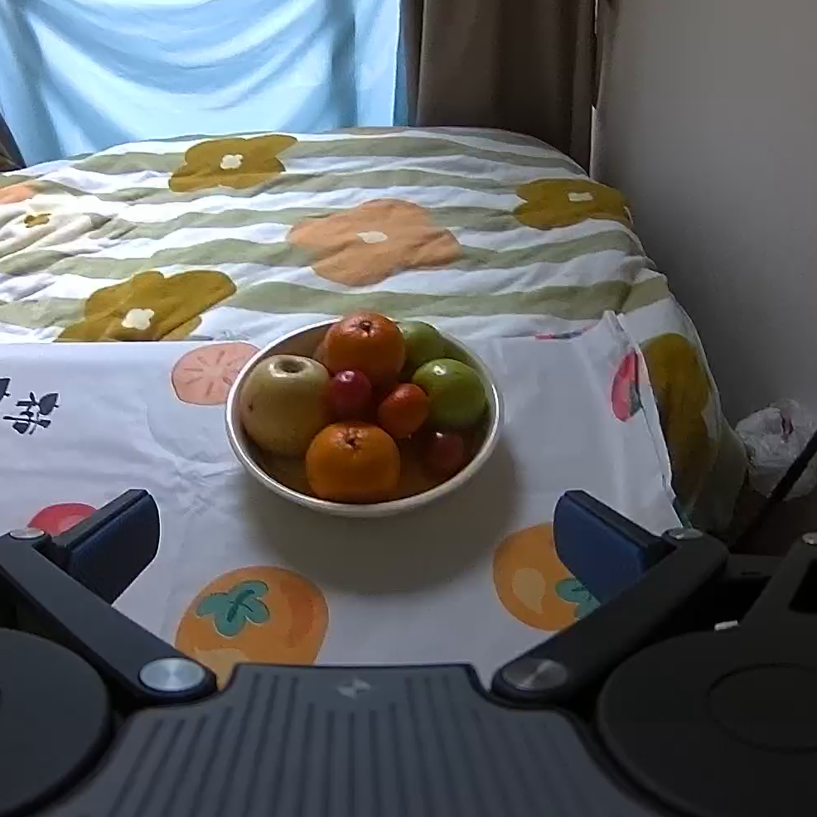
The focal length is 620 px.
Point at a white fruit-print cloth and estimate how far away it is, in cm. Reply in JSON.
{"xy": [28, 454], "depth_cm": 46.0}
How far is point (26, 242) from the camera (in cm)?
112.4
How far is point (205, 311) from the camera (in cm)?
90.9
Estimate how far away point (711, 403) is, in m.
0.73
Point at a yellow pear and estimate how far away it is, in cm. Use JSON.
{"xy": [283, 404], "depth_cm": 41.7}
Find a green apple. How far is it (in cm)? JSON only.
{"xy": [451, 392], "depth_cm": 43.2}
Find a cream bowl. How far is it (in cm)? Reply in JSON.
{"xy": [425, 490], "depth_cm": 41.4}
